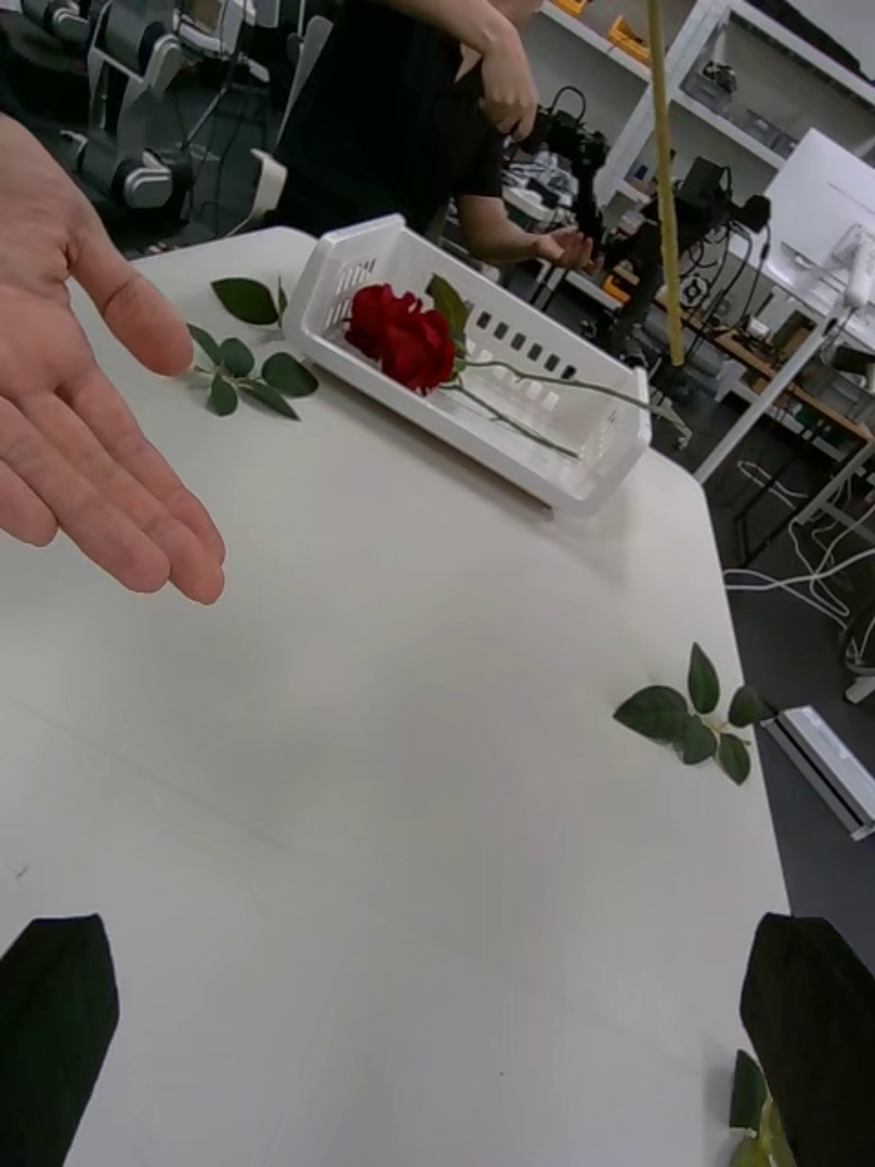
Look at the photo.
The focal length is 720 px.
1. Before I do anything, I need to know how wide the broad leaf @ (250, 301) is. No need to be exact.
about 53 millimeters
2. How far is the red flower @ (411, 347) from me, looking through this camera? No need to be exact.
about 754 millimeters
